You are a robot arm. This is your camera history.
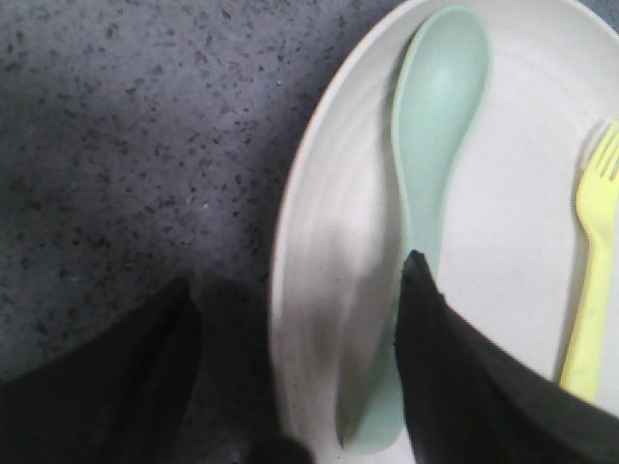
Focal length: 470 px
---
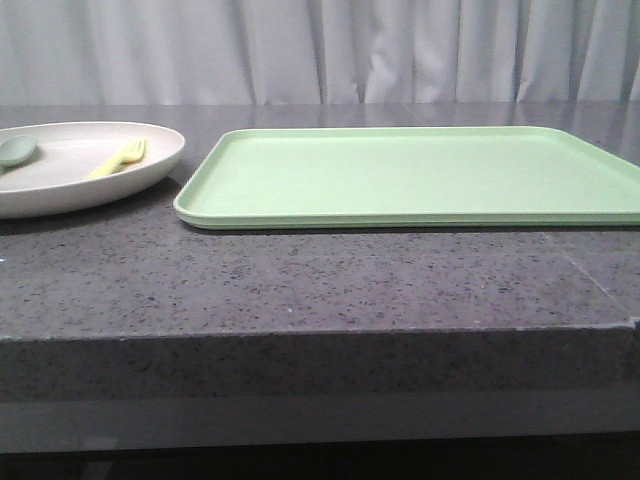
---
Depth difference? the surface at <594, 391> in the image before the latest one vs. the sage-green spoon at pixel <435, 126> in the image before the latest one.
About 1.4 inches.
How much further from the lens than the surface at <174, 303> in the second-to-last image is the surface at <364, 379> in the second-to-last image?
It's 1.9 inches farther away.
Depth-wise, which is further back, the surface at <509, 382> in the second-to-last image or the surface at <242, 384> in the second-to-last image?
The surface at <242, 384> in the second-to-last image is the more distant one.
